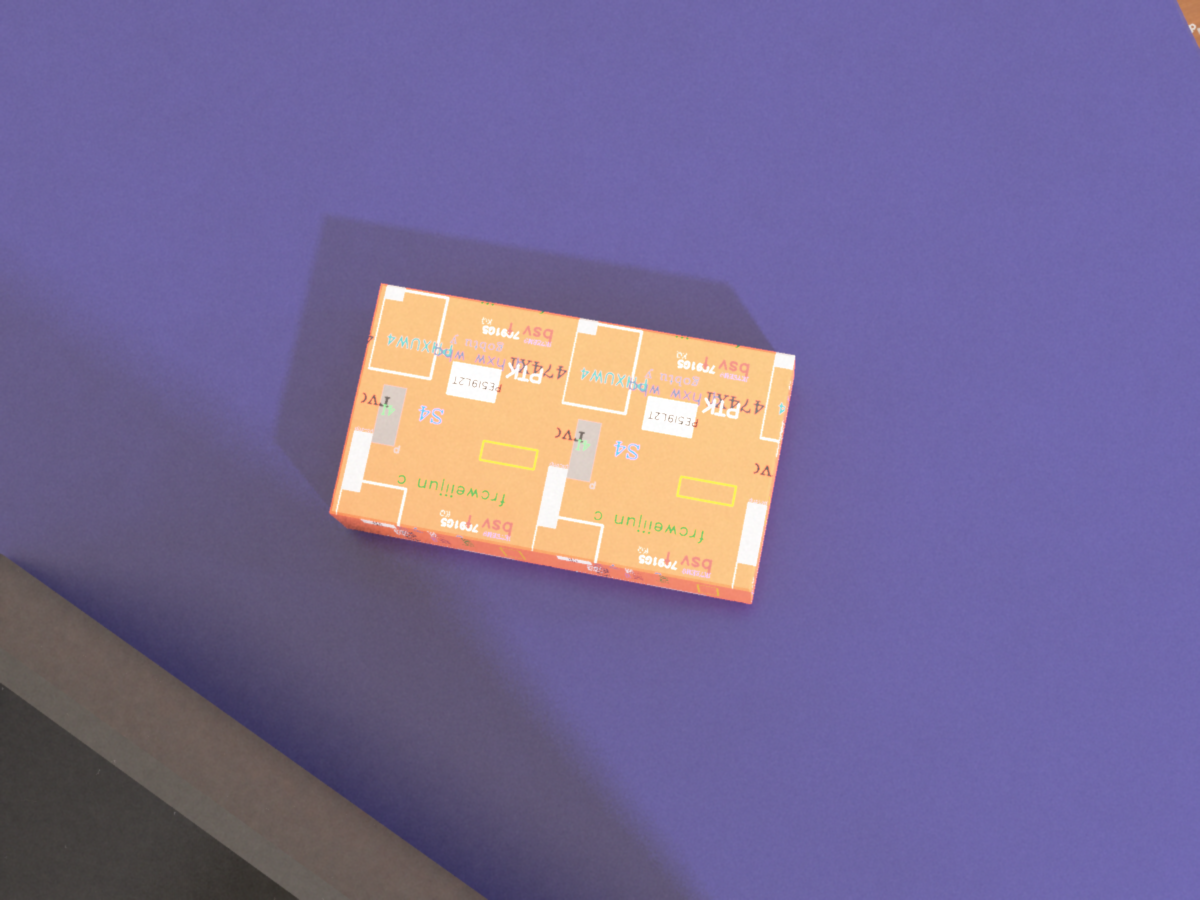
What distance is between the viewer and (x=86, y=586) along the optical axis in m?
0.72

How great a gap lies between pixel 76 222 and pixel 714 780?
0.30m

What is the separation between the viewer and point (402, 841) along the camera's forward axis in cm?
68.2

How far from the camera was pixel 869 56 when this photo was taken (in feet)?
2.41

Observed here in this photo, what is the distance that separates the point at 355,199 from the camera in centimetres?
73.9

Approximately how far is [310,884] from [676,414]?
0.25 m

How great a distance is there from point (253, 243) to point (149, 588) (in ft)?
0.42

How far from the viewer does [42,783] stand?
701mm

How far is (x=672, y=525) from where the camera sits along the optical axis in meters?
0.68

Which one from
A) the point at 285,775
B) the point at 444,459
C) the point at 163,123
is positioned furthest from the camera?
the point at 163,123

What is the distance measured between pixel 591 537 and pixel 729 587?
0.05m

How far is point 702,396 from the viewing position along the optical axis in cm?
68.2

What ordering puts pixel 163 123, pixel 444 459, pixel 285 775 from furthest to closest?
pixel 163 123
pixel 444 459
pixel 285 775

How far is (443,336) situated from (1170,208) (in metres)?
0.25

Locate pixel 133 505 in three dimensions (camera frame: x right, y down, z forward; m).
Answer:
(-0.162, 0.019, 0.723)

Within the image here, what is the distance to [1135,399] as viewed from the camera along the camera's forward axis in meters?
0.70

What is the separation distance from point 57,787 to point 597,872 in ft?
0.60

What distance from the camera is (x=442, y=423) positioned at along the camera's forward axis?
0.69 meters

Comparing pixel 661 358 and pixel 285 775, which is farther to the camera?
pixel 661 358

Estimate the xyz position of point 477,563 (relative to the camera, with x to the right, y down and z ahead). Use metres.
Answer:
(-0.042, 0.039, 0.709)

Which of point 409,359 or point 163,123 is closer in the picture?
point 409,359

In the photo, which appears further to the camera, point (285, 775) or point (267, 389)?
point (267, 389)

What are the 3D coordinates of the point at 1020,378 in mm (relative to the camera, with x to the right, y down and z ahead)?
(143, -24, 708)
